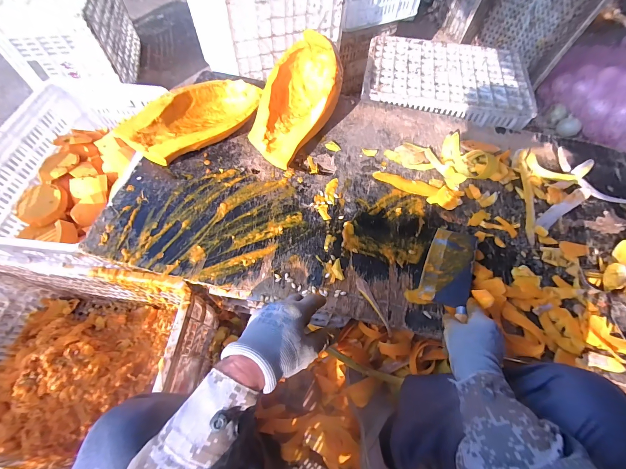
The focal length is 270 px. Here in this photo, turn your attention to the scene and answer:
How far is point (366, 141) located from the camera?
0.71 metres

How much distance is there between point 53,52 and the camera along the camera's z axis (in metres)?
0.97

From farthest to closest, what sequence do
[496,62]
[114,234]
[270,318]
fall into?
[496,62] > [114,234] > [270,318]

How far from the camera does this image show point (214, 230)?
566 millimetres

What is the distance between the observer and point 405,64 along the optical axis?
0.92 m

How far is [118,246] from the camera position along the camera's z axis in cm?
53.5

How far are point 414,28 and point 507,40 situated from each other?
568mm

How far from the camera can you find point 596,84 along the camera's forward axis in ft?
3.58

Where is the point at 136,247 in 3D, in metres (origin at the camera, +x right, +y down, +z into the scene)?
(-0.349, 0.026, 0.538)

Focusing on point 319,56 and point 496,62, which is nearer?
point 319,56

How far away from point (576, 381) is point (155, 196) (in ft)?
2.51

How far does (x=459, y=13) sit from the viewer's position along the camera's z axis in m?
1.45

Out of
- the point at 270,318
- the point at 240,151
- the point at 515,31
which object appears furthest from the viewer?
the point at 515,31

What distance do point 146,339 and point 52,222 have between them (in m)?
0.40

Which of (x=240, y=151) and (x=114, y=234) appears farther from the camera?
(x=240, y=151)

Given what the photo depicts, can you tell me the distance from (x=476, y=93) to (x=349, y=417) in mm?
983

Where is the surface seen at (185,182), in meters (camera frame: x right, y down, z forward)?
(-0.290, -0.118, 0.620)

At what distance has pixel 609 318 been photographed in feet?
1.65

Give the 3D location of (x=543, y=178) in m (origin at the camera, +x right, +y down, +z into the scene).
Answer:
(0.565, -0.137, 0.667)

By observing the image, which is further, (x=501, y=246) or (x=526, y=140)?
(x=526, y=140)

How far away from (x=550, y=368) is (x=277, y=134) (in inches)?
25.55

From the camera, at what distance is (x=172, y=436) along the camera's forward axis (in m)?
0.24

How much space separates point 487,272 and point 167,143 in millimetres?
722
